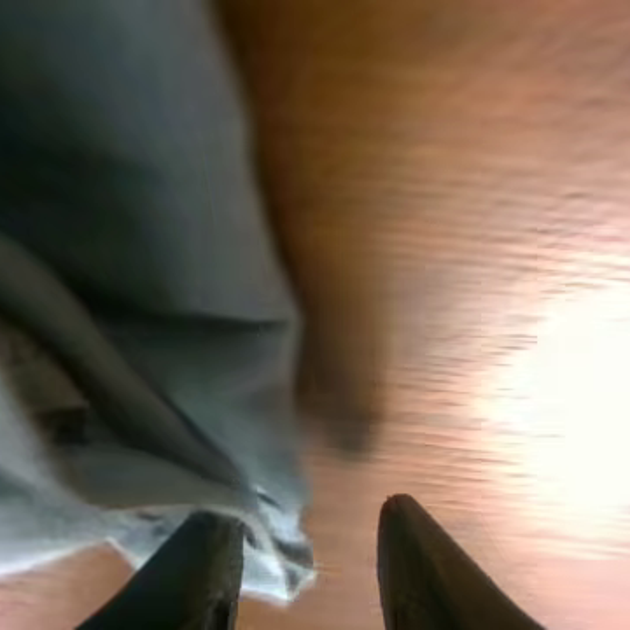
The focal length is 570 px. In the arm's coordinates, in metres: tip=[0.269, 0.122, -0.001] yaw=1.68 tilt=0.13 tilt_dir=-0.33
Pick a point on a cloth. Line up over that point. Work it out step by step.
Cloth: at (42, 184)
Where the gripper would land: (310, 480)
Error right in the image ~ -0.035 m
Error up in the image ~ 0.055 m
Image right, in the arm's axes = (cos(yaw), sin(yaw)) = (cos(1.68), sin(1.68)) = (-0.109, 0.994)
Image up, in the arm's axes = (-sin(yaw), cos(yaw)) = (-0.994, -0.109)
Move = error right * image right + error up * image up = -0.035 * (-0.109, 0.994) + 0.055 * (-0.994, -0.109) = (-0.051, -0.041) m
Target = tip + move = (0.269, 0.122) + (-0.051, -0.041) = (0.218, 0.081) m
Length of the move = sqrt((-0.051)**2 + (-0.041)**2) = 0.065 m
Lined up to begin with (within 0.02 m)? 0.065 >= 0.02, so no
